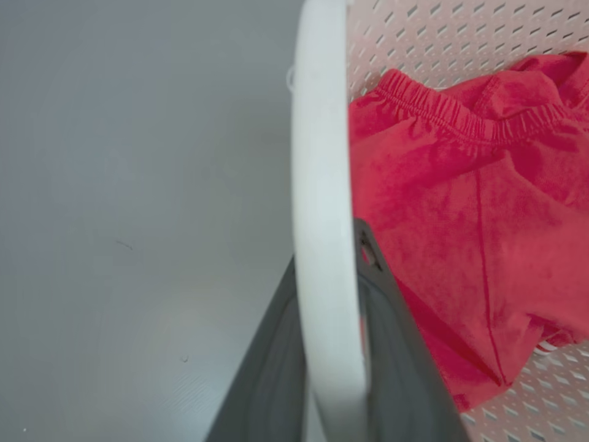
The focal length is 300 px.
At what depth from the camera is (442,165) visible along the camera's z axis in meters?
0.144

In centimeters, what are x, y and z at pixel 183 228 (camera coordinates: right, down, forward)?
(-8.3, 0.5, 23.5)

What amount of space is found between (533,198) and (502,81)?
0.247 ft

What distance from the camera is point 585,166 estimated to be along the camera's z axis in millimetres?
119

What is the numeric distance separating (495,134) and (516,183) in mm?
35

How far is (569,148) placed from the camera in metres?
0.125

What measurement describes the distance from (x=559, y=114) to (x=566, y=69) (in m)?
0.049

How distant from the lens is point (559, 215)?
0.113 m

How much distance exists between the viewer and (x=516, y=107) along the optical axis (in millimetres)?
147

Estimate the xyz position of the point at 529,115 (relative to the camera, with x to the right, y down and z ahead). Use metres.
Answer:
(0.121, -0.055, 0.138)

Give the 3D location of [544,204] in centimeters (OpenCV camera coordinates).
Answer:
(10.8, -0.7, 11.6)

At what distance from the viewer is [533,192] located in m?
0.120

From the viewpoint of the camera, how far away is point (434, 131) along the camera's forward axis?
0.474ft

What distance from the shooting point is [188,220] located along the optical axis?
23.5cm

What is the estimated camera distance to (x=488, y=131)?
143mm
